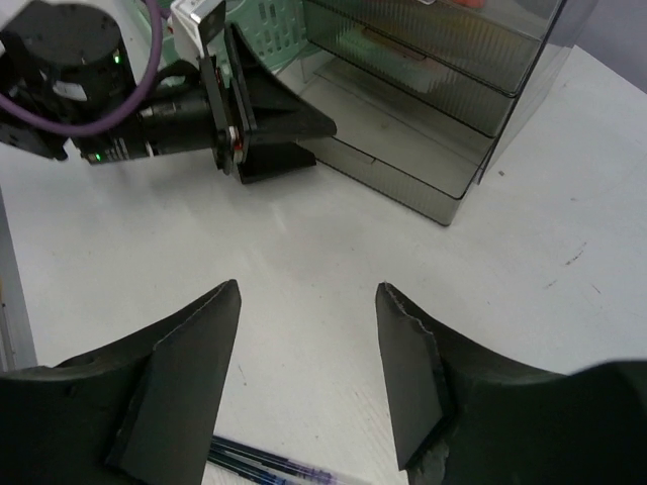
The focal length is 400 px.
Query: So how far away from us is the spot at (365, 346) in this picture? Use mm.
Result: 338 millimetres
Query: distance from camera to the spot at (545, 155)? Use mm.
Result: 422 millimetres
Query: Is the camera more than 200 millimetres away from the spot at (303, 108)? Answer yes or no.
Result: yes
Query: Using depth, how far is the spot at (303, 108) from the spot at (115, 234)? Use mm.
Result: 233 millimetres
